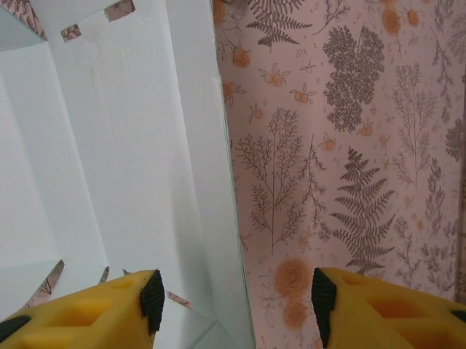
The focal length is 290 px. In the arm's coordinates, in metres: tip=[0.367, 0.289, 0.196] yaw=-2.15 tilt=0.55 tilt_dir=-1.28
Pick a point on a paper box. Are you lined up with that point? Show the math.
Paper box: pixel (115, 171)
Where the gripper would land: (163, 209)
Offset right in the image: about -0.039 m
Offset up in the image: about 0.037 m
Image right, in the arm's axes = (cos(yaw), sin(yaw)) = (cos(-2.15), sin(-2.15)) = (-0.547, -0.837)
Image up, in the arm's axes = (-sin(yaw), cos(yaw)) = (0.837, -0.547)
Move = offset right * image right + offset up * image up = -0.039 * (-0.547, -0.837) + 0.037 * (0.837, -0.547) = (0.052, 0.012) m
Target = tip + move = (0.367, 0.289) + (0.052, 0.012) = (0.419, 0.301) m
Length of the move = sqrt(0.052^2 + 0.012^2) = 0.053 m
Lined up (within 0.02 m)? 0.053 >= 0.02, so no
